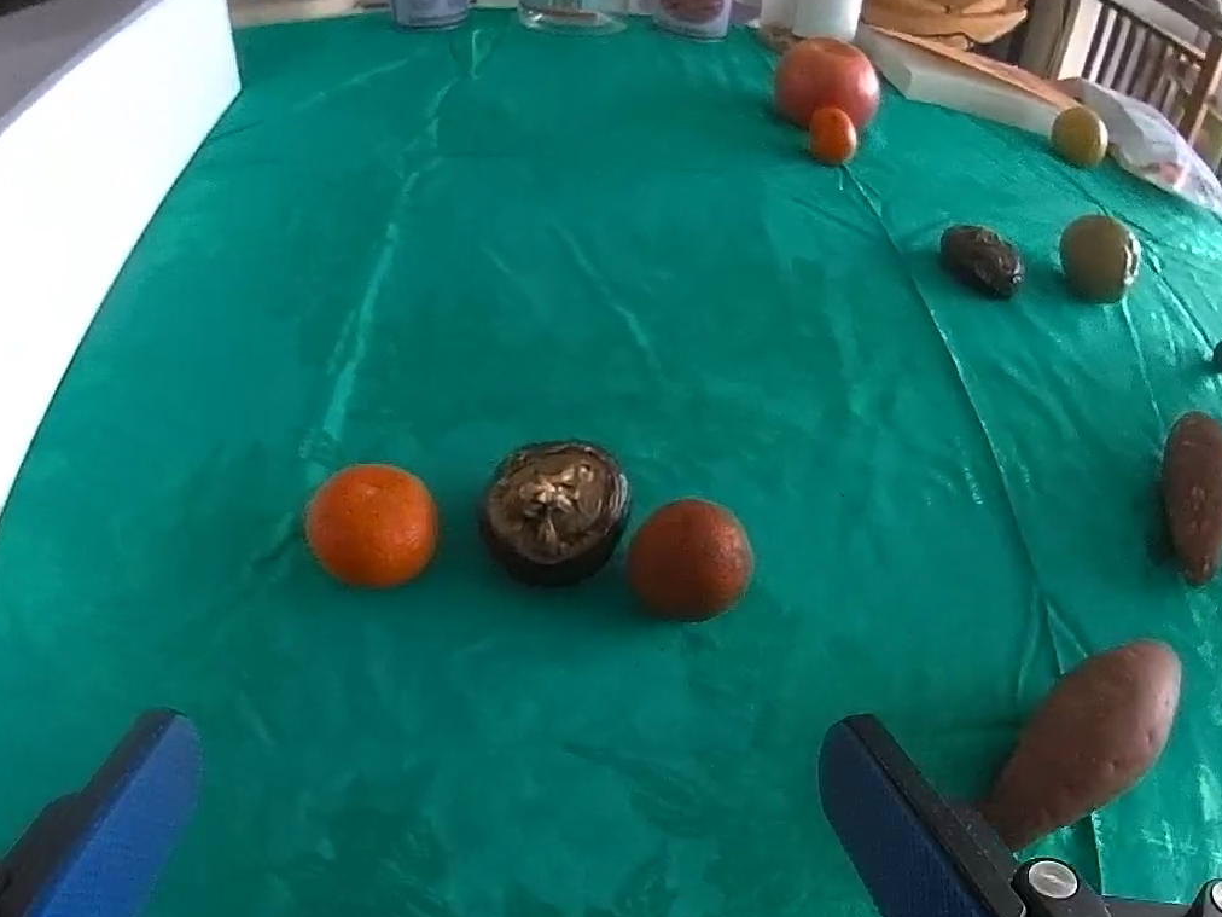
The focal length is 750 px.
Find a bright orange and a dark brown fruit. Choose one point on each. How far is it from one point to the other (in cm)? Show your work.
Bright orange: pixel (371, 518), depth ≈ 18.7 cm
Dark brown fruit: pixel (693, 557), depth ≈ 17.8 cm
Offset across the image ≈ 8.1 cm
Depth offset = 18.7 − 17.8 = 0.9 cm
Distance = √(offset across the image² + depth offset²) = √(8.1² + 0.9²) = 8.1 cm
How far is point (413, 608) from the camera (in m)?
0.199
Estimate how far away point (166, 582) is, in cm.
20.3
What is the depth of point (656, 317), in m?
0.274
